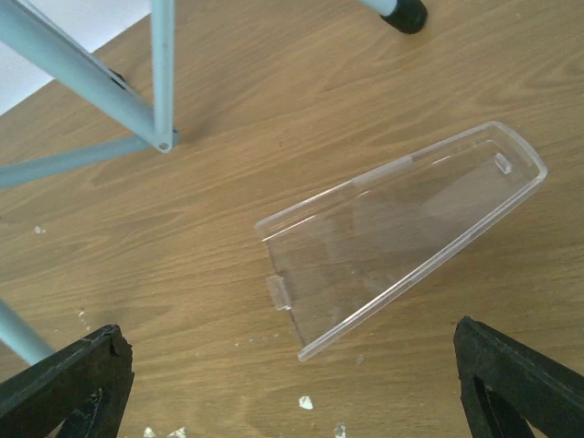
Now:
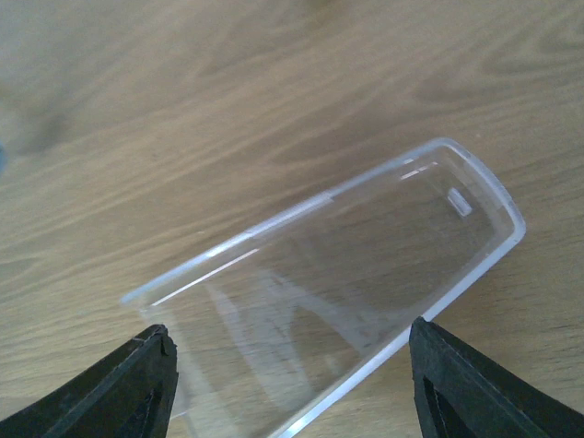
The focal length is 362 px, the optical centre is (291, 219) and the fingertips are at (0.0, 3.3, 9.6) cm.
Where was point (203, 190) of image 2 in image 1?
[315, 163]
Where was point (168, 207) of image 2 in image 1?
[288, 175]
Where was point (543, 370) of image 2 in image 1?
[560, 271]
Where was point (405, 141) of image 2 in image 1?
[467, 127]
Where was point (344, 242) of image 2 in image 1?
[419, 193]
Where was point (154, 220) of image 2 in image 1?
[276, 184]
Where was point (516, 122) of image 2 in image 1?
[546, 117]
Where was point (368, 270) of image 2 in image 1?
[434, 210]
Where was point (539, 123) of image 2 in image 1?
[562, 117]
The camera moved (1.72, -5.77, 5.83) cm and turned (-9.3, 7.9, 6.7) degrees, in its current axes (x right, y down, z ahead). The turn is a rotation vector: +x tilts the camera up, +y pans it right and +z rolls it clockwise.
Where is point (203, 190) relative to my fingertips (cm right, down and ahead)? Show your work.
Match in image 1: (315, 163)
Lens distortion: small
With the camera's turn undone = (315, 163) rotated by (9.3, -7.9, -6.7) degrees = (254, 101)
Disparity in y = 101 - 190 = -89 px
Pixels from centre = 101 - 219 = -118 px
Depth = (focal length * move down - pixels from centre * move ahead) / disparity = (362 * (-5.77) - (-118) * 5.83) / (-89) = (-2088.74 - (-687.94)) / (-89) = -1400.8 / (-89) = 15.7 cm
Right of the camera = (x - centre x) * depth / focal length = (203 - 291) * 15.7 / 362 = -3.8 cm
Down from the camera = (y - centre y) * depth / focal length = (190 - 219) * 15.7 / 362 = -1.3 cm
From the fingertips = (right, down, depth) - fingertips = (-3.8, -1.3, 15.7) - (0.0, 3.3, 9.6) = (-3.8, -4.6, 6.1) cm
Between the fingers? no
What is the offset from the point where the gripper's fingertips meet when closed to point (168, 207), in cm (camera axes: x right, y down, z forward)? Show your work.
Match in image 1: (288, 175)
Lens distortion: small
With the camera's turn undone = (288, 175) rotated by (9.3, -7.9, -6.7) degrees = (228, 116)
Disparity in y = 116 - 207 = -91 px
Pixels from centre = 116 - 219 = -103 px
Depth = (focal length * move down - pixels from centre * move ahead) / disparity = (362 * (-5.77) - (-103) * 5.83) / (-91) = (-2088.74 - (-600.49)) / (-91) = -1488.25 / (-91) = 16.4 cm
Right of the camera = (x - centre x) * depth / focal length = (168 - 291) * 16.4 / 362 = -5.6 cm
Down from the camera = (y - centre y) * depth / focal length = (207 - 219) * 16.4 / 362 = -0.5 cm
From the fingertips = (right, down, depth) - fingertips = (-5.6, -0.5, 16.4) - (0.0, 3.3, 9.6) = (-5.6, -3.8, 6.8) cm
Between the fingers? no
